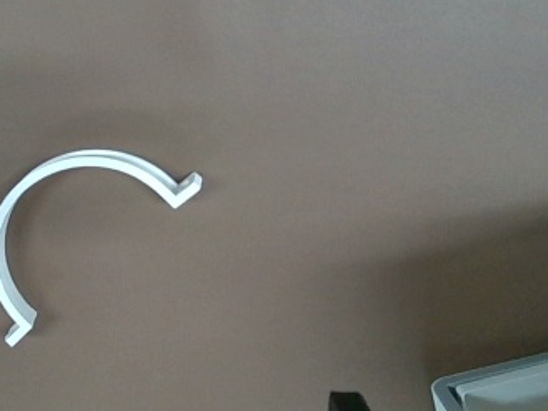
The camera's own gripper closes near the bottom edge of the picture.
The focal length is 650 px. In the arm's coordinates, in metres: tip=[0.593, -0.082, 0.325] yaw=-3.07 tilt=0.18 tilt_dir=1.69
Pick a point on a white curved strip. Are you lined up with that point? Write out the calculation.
White curved strip: at (174, 190)
Spot straight below the gripper: (163, 130)
Offset right in the image: about 0.008 m
Offset up in the image: about -0.045 m
Image right, in the arm's axes = (cos(yaw), sin(yaw)) = (cos(-3.07), sin(-3.07)) = (-0.997, -0.072)
Image up, in the arm's axes = (-sin(yaw), cos(yaw)) = (0.072, -0.997)
Move = offset right * image right + offset up * image up = 0.008 * (-0.997, -0.072) + (-0.045) * (0.072, -0.997) = (-0.011, 0.044) m
Goal = tip + move = (0.593, -0.082) + (-0.011, 0.044) = (0.582, -0.038) m
Distance to move = sqrt((-0.011)^2 + 0.044^2) = 0.045 m
Lined up (within 0.02 m)? 0.045 >= 0.02, so no
